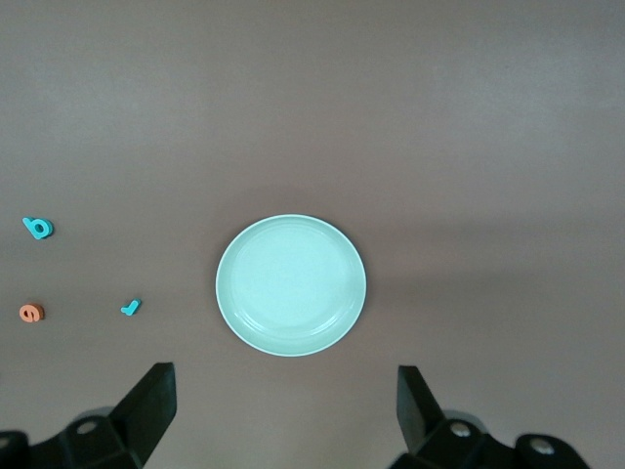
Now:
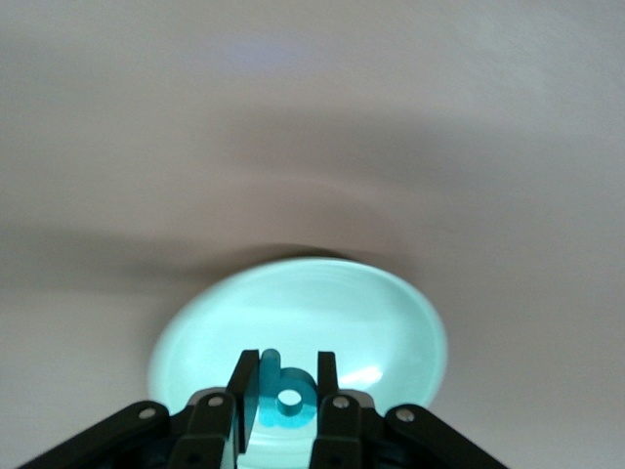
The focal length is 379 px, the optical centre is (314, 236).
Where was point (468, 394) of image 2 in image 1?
[403, 299]
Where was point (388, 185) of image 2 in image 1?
[313, 179]
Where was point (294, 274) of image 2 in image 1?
[278, 229]
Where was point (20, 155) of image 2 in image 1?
[159, 193]
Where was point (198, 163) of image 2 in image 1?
[227, 184]
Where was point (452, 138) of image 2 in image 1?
[337, 152]
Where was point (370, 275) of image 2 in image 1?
[313, 222]
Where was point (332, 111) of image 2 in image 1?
[278, 151]
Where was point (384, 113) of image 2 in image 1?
[301, 147]
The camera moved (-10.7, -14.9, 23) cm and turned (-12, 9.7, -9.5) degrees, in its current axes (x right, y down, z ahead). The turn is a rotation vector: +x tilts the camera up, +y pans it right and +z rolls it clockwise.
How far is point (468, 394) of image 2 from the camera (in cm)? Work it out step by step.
Match in image 1: (403, 299)
Lens distortion: small
Corrected for the turn = (403, 299) rotated by (12, -9.7, 9.5) degrees = (332, 227)
Shift in y = 227 - 394 = -167 px
Pixels from centre = 227 - 236 = -9 px
Depth = (focal length * move down - pixels from centre * move ahead) / shift = (379 * (-14.9) - (-9) * 23) / (-167) = (-5647.1 - (-207)) / (-167) = -5440.1 / (-167) = 32.6 cm
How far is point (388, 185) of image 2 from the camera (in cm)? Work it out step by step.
Match in image 1: (313, 179)
Lens distortion: small
Corrected for the turn = (313, 179) rotated by (12, -9.7, 9.5) degrees = (263, 88)
Shift in x = 263 - 388 = -125 px
Pixels from centre = 263 - 314 = -51 px
Depth = (focal length * move right - pixels from centre * move ahead) / shift = (379 * (-10.7) - (-51) * 23) / (-125) = (-4055.3 - (-1173)) / (-125) = -2882.3 / (-125) = 23.1 cm
